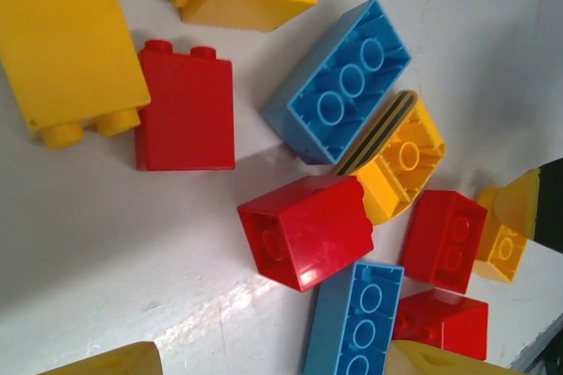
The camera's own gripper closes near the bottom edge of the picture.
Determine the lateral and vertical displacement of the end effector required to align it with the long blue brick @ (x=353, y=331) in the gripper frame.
Shift 3.6 centimetres right and 4.6 centimetres down.
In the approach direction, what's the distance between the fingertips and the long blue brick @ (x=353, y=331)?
6.1 centimetres from the fingertips.
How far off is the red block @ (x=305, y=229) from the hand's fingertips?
Roughly 5.6 centimetres.
